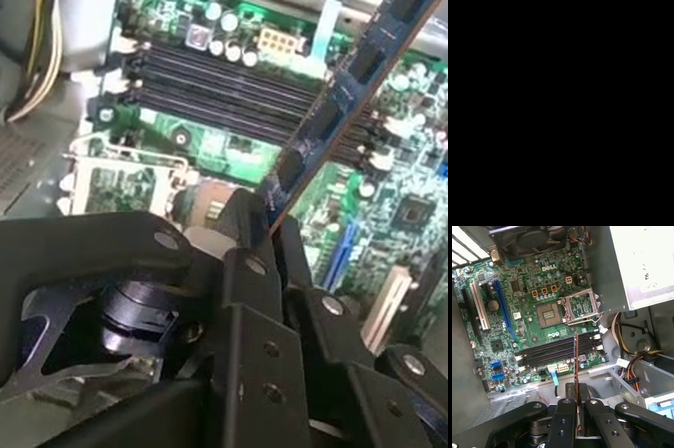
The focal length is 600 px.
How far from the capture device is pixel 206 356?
0.094 m

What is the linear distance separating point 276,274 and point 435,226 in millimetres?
268

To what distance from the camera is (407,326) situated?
15.47 inches

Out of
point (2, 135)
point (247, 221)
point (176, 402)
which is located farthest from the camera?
point (2, 135)

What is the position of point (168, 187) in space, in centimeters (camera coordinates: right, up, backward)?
(-3.2, 2.1, -35.4)

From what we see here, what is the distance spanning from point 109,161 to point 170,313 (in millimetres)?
231

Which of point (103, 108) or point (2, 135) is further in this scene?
point (103, 108)

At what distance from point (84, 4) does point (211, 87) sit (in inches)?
3.17

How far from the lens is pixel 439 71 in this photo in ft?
1.068

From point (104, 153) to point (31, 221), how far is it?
24.9 centimetres

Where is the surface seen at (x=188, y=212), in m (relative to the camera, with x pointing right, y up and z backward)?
(-0.021, 0.007, -0.365)

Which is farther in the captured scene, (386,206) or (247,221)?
(386,206)

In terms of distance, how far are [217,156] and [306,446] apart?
0.933 feet

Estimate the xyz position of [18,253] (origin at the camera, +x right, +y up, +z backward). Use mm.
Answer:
(-30, -4, -87)

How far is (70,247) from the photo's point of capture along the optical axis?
0.094 m

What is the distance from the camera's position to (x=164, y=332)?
11.3cm

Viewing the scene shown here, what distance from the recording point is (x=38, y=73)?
33.2cm

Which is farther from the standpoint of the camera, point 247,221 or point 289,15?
point 289,15

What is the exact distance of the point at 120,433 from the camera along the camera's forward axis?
0.072 metres

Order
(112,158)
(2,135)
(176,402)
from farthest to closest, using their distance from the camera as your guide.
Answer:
(112,158), (2,135), (176,402)

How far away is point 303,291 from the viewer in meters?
0.125

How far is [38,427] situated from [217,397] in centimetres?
28.2

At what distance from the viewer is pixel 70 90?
1.130 feet
